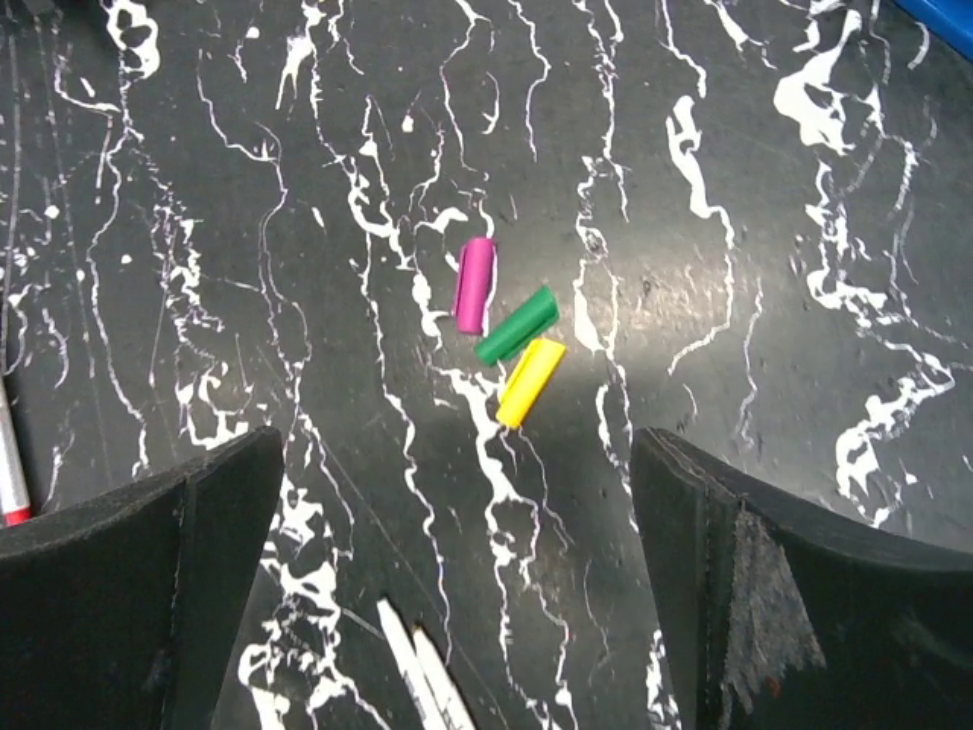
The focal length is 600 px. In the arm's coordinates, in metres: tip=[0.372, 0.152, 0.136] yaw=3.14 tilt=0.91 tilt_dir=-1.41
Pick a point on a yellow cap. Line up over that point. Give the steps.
Yellow cap: at (541, 356)
Spot straight below the gripper: (513, 413)
Gap right in the picture ≈ 0.012 m
Gap up in the picture ≈ 0.024 m
Picture right, in the arm's axes = (cos(yaw), sin(yaw)) = (cos(3.14), sin(3.14)) = (-1.000, 0.002)
Picture up, in the arm's axes = (-sin(yaw), cos(yaw)) = (-0.002, -1.000)
Move = gap right × picture right + gap up × picture up = 0.012 × (-1.000, 0.002) + 0.024 × (-0.002, -1.000) = (-0.012, -0.024) m
New position = tip + move = (0.372, 0.152) + (-0.012, -0.024) = (0.360, 0.128) m
Length of the move = √((-0.012)² + (-0.024)²) = 0.027 m
Lined up before moving (within 0.02 m)? 0.027 ≥ 0.02, so no
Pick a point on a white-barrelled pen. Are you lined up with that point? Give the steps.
White-barrelled pen: at (397, 637)
Spot straight below the gripper: (513, 413)
Gap right in the picture ≈ -0.054 m
Gap up in the picture ≈ -0.103 m
Picture right, in the arm's axes = (cos(yaw), sin(yaw)) = (cos(3.14), sin(3.14)) = (-1.000, 0.002)
Picture up, in the arm's axes = (-sin(yaw), cos(yaw)) = (-0.002, -1.000)
Move = gap right × picture right + gap up × picture up = -0.054 × (-1.000, 0.002) + (-0.103) × (-0.002, -1.000) = (0.054, 0.103) m
New position = tip + move = (0.372, 0.152) + (0.054, 0.103) = (0.426, 0.255) m
Length of the move = √(0.054² + 0.103²) = 0.116 m
Lined up (within 0.02 m)? 0.116 ≥ 0.02, so no
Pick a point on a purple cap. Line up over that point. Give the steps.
Purple cap: at (475, 280)
Spot straight below the gripper: (513, 413)
Gap right in the picture ≈ -0.016 m
Gap up in the picture ≈ 0.057 m
Picture right, in the arm's axes = (cos(yaw), sin(yaw)) = (cos(3.14), sin(3.14)) = (-1.000, 0.002)
Picture up, in the arm's axes = (-sin(yaw), cos(yaw)) = (-0.002, -1.000)
Move = gap right × picture right + gap up × picture up = -0.016 × (-1.000, 0.002) + 0.057 × (-0.002, -1.000) = (0.016, -0.057) m
New position = tip + move = (0.372, 0.152) + (0.016, -0.057) = (0.388, 0.095) m
Length of the move = √(0.016² + (-0.057)²) = 0.059 m
Lined up before moving (within 0.02 m)? 0.059 ≥ 0.02, so no
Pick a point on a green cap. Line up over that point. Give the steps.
Green cap: at (535, 315)
Spot straight below the gripper: (513, 413)
Gap right in the picture ≈ 0.010 m
Gap up in the picture ≈ 0.042 m
Picture right, in the arm's axes = (cos(yaw), sin(yaw)) = (cos(3.14), sin(3.14)) = (-1.000, 0.002)
Picture up, in the arm's axes = (-sin(yaw), cos(yaw)) = (-0.002, -1.000)
Move = gap right × picture right + gap up × picture up = 0.010 × (-1.000, 0.002) + 0.042 × (-0.002, -1.000) = (-0.010, -0.042) m
New position = tip + move = (0.372, 0.152) + (-0.010, -0.042) = (0.362, 0.110) m
Length of the move = √((-0.010)² + (-0.042)²) = 0.043 m
Lined up before moving (within 0.02 m)? 0.043 ≥ 0.02, so no
